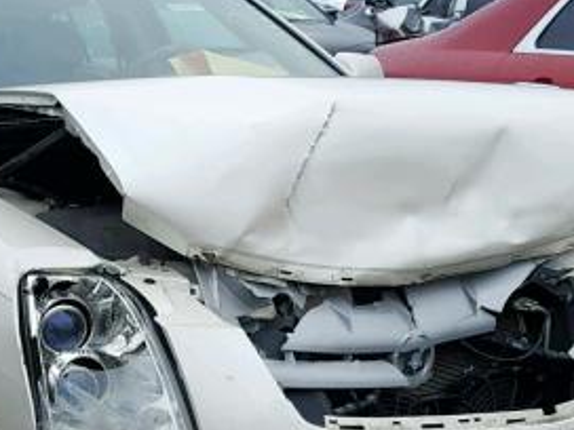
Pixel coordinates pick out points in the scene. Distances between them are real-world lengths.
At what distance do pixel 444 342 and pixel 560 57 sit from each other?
2833 mm

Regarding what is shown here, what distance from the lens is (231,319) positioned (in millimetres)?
2650

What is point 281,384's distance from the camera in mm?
2552

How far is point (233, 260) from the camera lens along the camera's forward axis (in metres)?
2.69

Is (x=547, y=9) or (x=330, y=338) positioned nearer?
(x=330, y=338)

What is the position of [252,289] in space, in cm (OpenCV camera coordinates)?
(-7, 14, 270)

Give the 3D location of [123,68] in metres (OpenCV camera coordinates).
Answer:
(-0.45, -0.40, 3.98)

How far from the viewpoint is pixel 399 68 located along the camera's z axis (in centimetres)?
598

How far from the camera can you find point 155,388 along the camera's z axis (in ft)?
8.06

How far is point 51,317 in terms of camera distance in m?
2.51

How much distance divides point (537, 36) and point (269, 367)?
3.25m

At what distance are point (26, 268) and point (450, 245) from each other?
822 mm

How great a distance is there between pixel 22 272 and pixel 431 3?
8.96m

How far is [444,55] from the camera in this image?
227 inches

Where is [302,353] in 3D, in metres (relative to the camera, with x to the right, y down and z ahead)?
(0.03, 0.25, 2.65)

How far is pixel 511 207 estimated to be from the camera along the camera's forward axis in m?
2.92

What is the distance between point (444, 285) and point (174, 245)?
1.83ft

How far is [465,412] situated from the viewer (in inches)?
107

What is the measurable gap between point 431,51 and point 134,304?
11.5ft
